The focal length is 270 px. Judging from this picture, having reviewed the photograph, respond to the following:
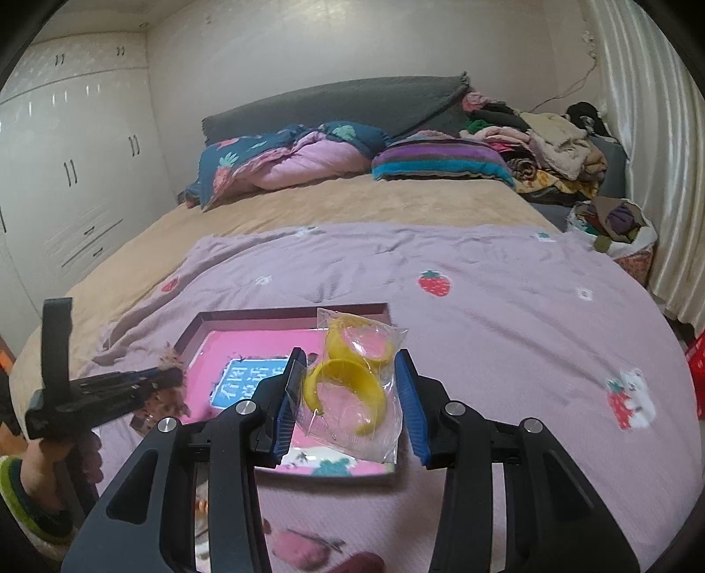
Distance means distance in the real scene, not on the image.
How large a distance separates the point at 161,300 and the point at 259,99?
2.099m

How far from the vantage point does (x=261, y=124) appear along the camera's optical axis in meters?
1.760

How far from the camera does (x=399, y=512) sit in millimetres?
169

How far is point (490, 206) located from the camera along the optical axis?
72.2 cm

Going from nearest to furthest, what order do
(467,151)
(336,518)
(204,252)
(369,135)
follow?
(336,518)
(204,252)
(467,151)
(369,135)

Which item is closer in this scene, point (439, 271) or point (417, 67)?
point (439, 271)

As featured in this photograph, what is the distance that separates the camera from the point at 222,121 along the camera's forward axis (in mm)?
1783

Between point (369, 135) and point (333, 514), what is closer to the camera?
point (333, 514)

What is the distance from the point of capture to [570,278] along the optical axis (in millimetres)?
372

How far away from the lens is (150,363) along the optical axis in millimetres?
349

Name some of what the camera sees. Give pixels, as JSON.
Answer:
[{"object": "pink hair clip", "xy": [300, 545]}]

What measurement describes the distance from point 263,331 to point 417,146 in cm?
101.9

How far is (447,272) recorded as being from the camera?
0.450 m

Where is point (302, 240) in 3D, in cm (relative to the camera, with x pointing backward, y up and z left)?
(-62.3, 11.4, 11.3)

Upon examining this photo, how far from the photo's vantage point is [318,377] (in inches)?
4.42

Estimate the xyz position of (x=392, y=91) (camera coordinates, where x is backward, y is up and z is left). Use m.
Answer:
(-1.549, 1.428, -0.302)

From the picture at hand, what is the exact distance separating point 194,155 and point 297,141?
65.01 inches

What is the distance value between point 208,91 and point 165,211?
1.299 m
